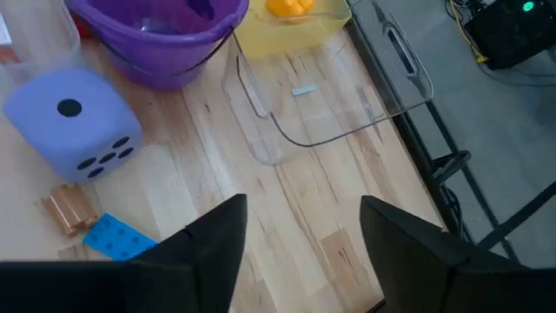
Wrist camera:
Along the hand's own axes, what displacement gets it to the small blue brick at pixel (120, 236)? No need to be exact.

left: 17 centimetres, down: 12 centimetres and forward: 14 centimetres

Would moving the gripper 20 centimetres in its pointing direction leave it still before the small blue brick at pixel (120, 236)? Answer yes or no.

no

